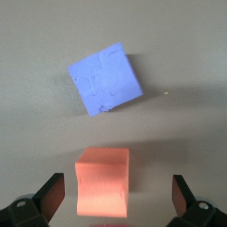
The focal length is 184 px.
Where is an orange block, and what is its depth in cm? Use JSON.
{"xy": [102, 184], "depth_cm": 19.8}
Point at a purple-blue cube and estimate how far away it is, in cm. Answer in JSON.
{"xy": [105, 79], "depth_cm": 18.9}
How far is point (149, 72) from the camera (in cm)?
24.5
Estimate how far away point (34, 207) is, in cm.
10.1
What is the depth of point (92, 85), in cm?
18.9
